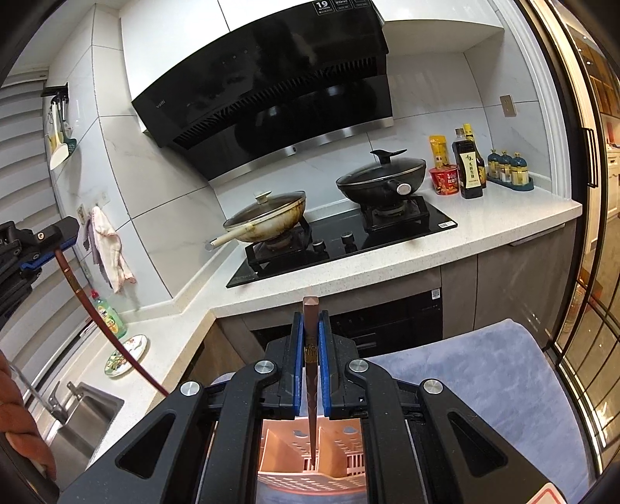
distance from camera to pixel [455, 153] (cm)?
69.8 cm.
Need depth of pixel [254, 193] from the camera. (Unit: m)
1.113 m.
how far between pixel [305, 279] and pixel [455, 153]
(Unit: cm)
70.2 cm.
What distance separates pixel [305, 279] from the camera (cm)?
64.7 cm.
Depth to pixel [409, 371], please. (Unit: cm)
35.1 cm.
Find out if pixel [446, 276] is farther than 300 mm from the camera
Yes.
